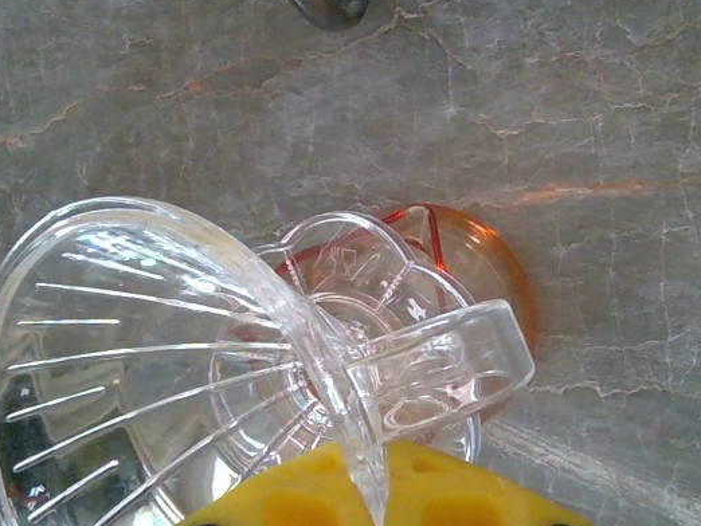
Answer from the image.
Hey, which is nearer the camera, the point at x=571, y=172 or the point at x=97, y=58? the point at x=571, y=172
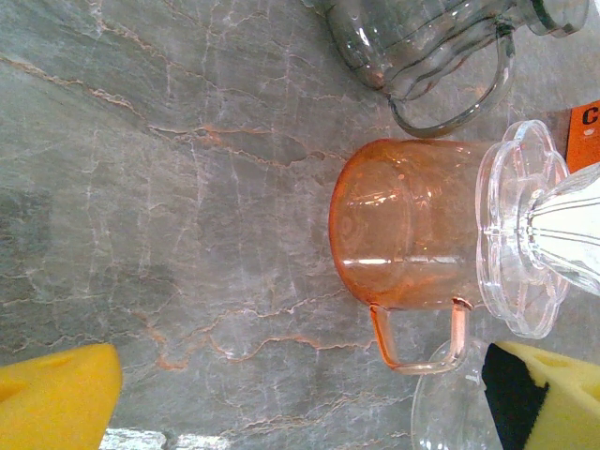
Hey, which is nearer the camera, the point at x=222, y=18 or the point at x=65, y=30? the point at x=65, y=30
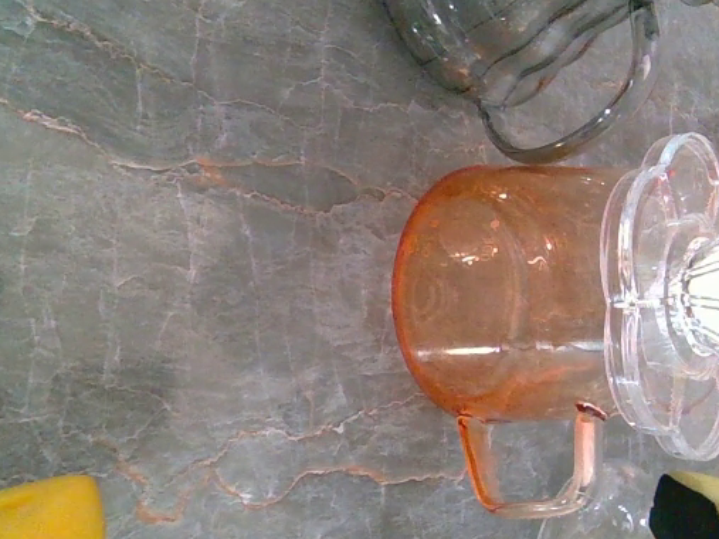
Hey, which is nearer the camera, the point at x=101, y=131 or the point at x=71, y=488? the point at x=71, y=488
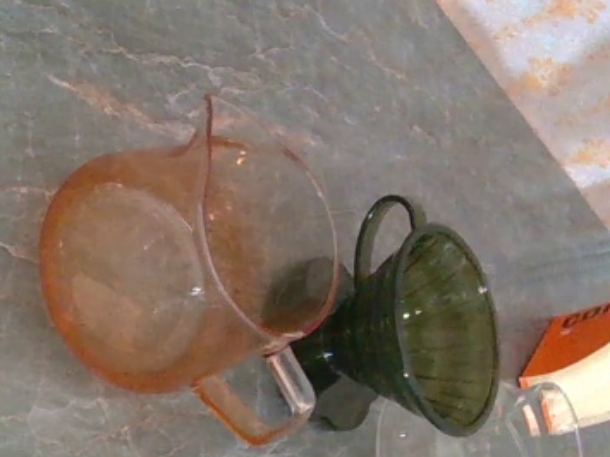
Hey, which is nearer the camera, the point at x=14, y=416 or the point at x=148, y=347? the point at x=14, y=416
